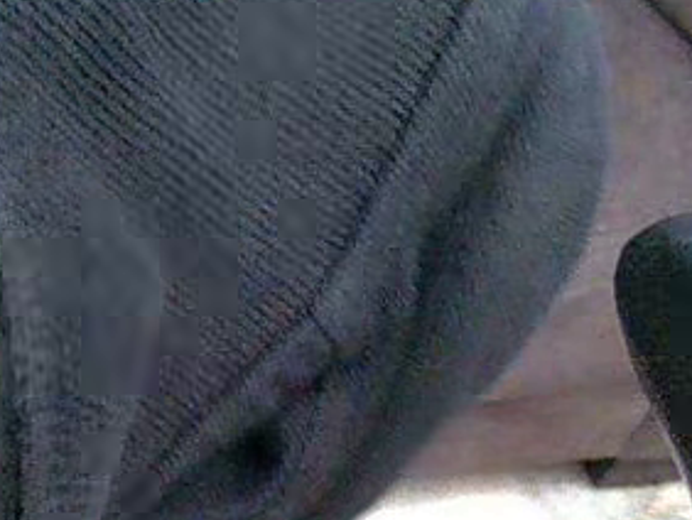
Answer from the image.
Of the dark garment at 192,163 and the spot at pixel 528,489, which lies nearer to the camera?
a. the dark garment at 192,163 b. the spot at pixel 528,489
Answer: a
